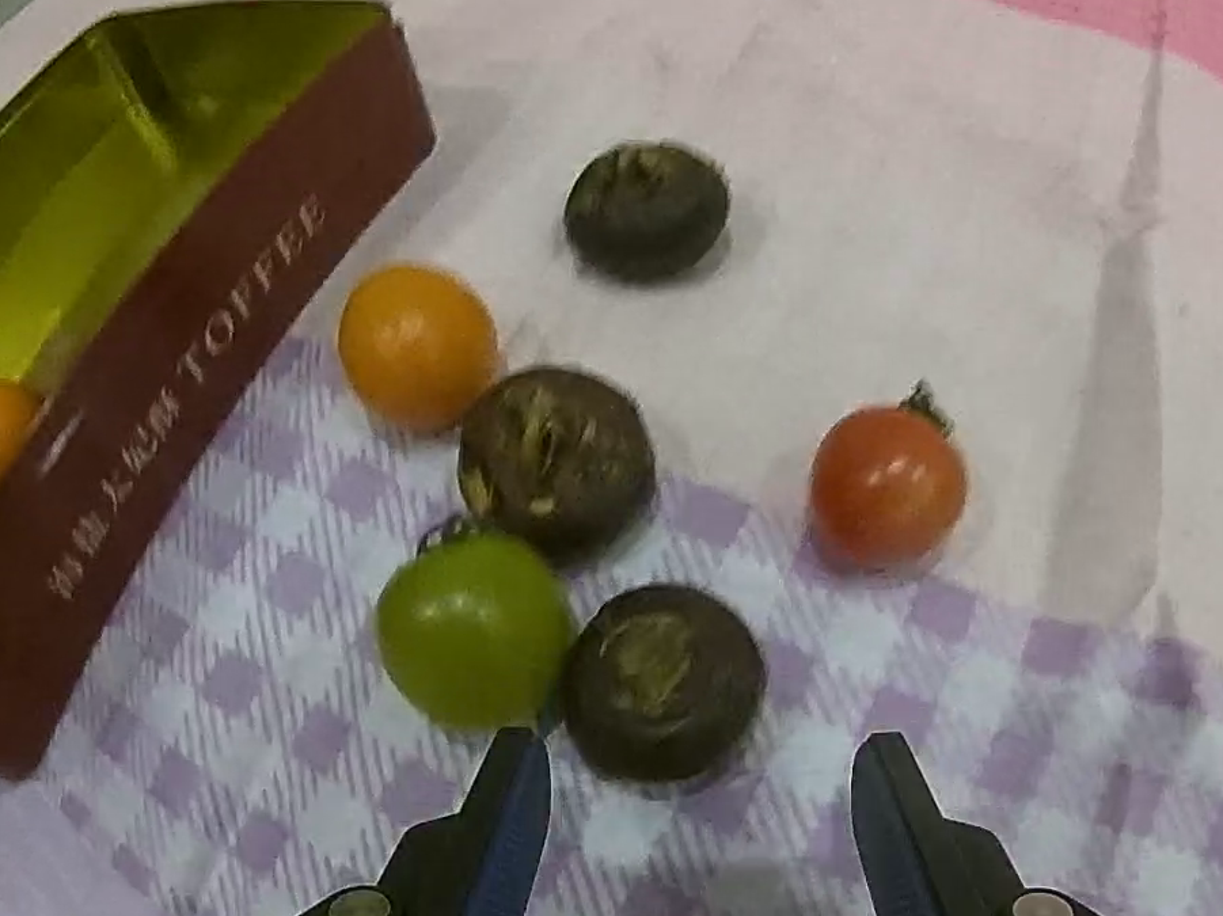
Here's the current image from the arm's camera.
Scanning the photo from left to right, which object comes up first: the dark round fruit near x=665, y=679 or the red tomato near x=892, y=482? the dark round fruit
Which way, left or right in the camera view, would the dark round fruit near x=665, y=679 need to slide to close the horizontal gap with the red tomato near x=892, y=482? right
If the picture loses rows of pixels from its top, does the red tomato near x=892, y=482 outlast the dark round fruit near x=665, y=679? no
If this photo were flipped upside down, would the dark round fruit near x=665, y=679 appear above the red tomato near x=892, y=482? yes
